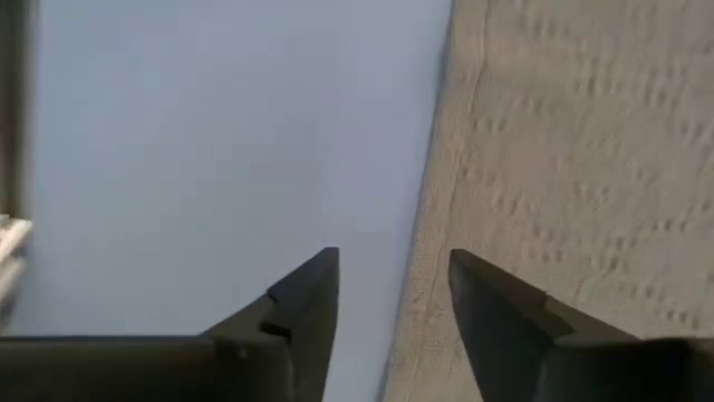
How far back from the lens is pixel (339,232)? (Unit: meters) From the look of it, pixel (339,232) is 0.153m from the camera.
In this picture, how far from the camera is pixel (563,16)? (Unit: meters) Measured from the camera, pixel (563,16) is 0.139m away.
What's the camera's distance to pixel (84,80)? (Unit: meters) Pixel (84,80) appears at a camera distance of 0.151m.
How far off is pixel (691,137) from whoever took this picture? (Unit: meters) The distance between the lens and pixel (691,137) is 0.141m.
what depth is pixel (511,141) at
(Unit: meters) Along the camera's viewing axis, pixel (511,141) is 0.145m out.
How much distance separates the camera from pixel (355,227)? (Unit: meters) Measured from the camera, pixel (355,227) is 0.153m away.
Now find how far pixel (511,141) is from pixel (691,137). (Unit: meters) The distance from pixel (691,137) to pixel (511,141) is 0.070m.
Using depth, how far is pixel (339,232) from pixel (563,16)? (Unit: meters) Pixel (339,232) and pixel (563,16) sit about 0.123m from each other.
